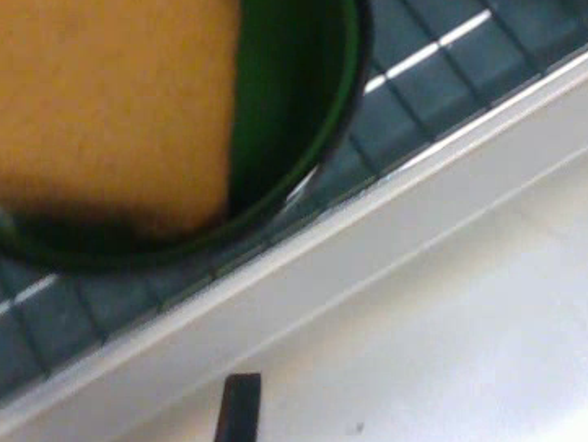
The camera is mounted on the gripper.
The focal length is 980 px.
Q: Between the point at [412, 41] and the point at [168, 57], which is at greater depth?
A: The point at [412, 41]
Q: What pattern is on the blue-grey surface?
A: A grid of dark lines
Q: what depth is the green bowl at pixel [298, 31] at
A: 0.352 metres
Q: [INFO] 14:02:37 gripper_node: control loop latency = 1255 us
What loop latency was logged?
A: 1255 us
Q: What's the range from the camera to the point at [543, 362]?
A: 0.378 metres
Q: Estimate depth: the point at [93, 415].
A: 0.375 metres
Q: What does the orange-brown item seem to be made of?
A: It seems to be made of sponge or foam.
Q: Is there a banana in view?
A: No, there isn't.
